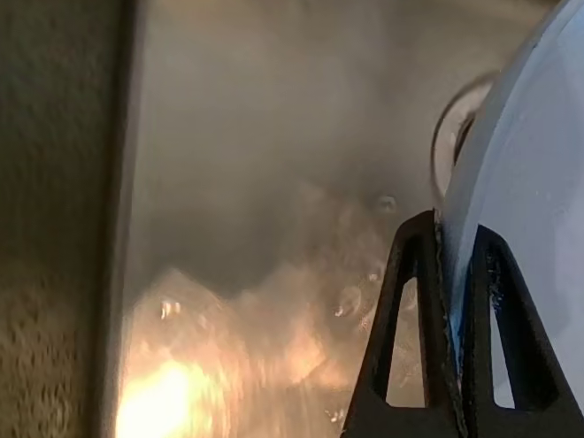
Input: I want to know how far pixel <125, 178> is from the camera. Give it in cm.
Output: about 33.0 cm
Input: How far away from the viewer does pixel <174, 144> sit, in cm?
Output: about 33.4 cm
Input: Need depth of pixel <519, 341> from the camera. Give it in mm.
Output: about 102 mm
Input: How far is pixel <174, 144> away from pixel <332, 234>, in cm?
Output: about 10.2 cm
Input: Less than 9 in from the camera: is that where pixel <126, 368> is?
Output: no
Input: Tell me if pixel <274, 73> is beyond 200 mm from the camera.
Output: yes
